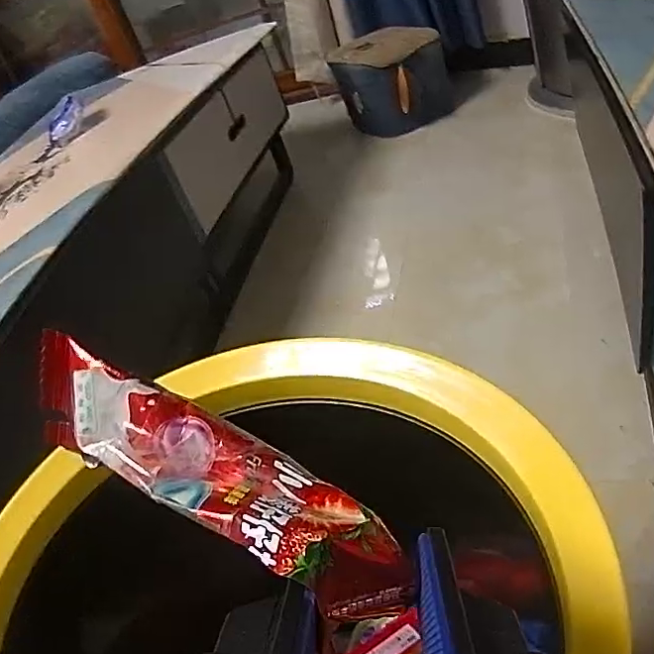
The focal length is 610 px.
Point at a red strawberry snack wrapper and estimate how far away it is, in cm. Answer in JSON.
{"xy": [214, 483], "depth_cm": 12.0}
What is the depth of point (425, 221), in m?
1.236
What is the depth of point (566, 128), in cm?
135.9
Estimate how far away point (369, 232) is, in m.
1.265
